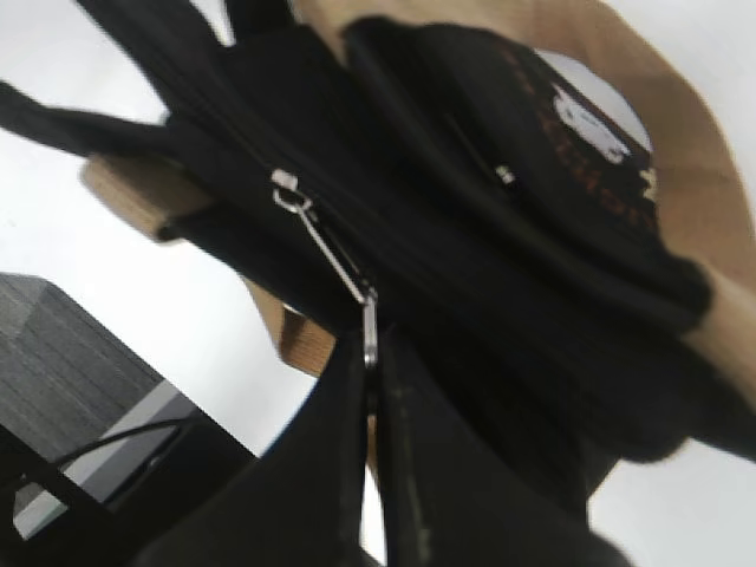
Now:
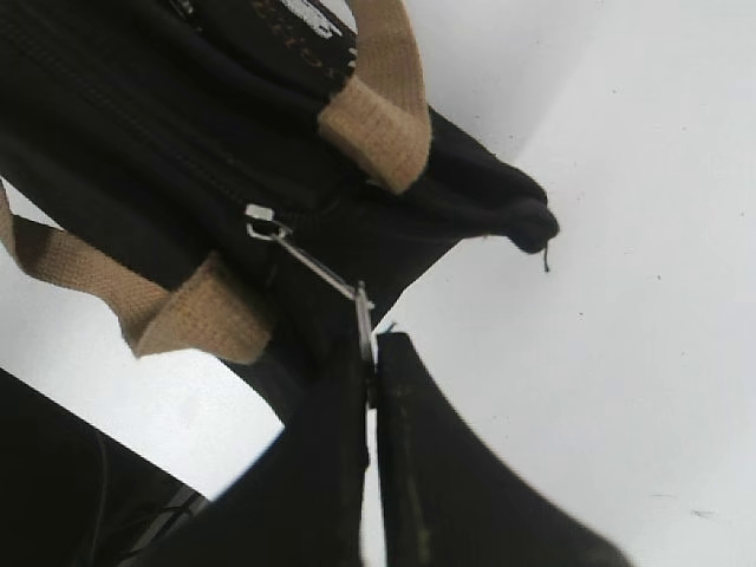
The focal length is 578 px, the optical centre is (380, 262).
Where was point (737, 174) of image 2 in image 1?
out of view
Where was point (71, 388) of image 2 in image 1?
hidden
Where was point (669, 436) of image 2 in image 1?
out of view
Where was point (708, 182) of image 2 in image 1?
out of view
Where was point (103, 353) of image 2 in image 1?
hidden
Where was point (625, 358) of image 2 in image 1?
out of view
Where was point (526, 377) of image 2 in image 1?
out of view
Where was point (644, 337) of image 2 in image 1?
out of view
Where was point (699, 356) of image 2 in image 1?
out of view
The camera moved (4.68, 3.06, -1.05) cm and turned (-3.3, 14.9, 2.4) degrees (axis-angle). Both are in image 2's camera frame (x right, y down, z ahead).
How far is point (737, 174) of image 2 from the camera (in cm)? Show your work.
Same point in image 1: out of view, so can't triangulate
Estimated depth ≈ 31.0 cm
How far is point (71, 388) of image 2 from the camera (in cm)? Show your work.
Same point in image 1: hidden, so can't triangulate
Estimated depth ≈ 33.2 cm
